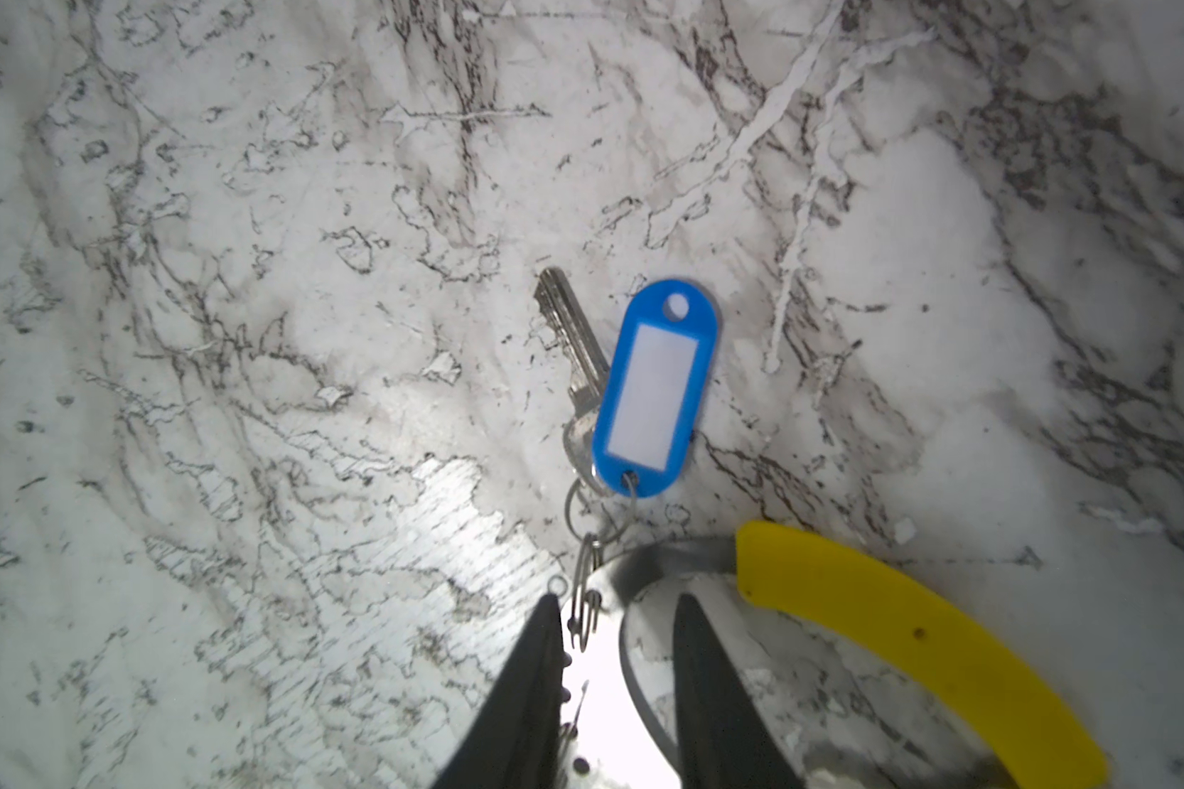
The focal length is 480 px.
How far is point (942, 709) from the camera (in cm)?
10.5
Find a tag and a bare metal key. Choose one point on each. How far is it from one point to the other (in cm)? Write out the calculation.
Tag: pixel (662, 361), depth ≈ 11.3 cm
Bare metal key: pixel (562, 310), depth ≈ 11.9 cm
Gap in the image plane ≈ 2.7 cm
Depth gap = 11.9 - 11.3 = 0.6 cm
Total distance = √(gap in the image plane² + depth gap²) = √(2.7² + 0.6²) = 2.8 cm
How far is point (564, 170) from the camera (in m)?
0.119
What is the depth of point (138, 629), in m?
0.137
